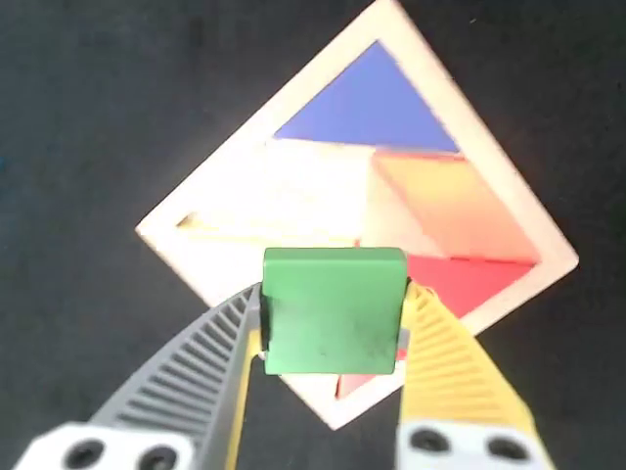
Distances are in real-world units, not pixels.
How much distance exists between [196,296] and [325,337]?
80mm

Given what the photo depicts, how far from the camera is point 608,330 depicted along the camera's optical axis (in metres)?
0.182

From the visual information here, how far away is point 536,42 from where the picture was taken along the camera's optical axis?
149 millimetres

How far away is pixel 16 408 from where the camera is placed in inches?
8.27

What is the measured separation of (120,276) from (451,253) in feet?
0.436

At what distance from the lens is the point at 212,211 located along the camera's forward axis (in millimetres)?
171

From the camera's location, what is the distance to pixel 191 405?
83mm

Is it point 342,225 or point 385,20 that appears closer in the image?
point 385,20

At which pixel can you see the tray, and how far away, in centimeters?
(553, 257), 16.6 centimeters

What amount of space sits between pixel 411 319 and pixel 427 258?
0.189ft

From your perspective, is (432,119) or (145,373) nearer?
(145,373)

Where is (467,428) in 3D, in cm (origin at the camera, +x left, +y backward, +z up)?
(-2.7, -7.5, -3.3)

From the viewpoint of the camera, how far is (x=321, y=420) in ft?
0.663

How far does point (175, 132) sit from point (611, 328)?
190 mm

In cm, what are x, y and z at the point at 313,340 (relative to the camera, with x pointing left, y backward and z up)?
(-0.3, -12.5, -3.1)

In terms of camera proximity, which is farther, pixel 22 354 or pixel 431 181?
pixel 22 354

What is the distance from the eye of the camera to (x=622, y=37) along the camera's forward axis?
14.7 centimetres

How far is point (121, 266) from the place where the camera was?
0.184m
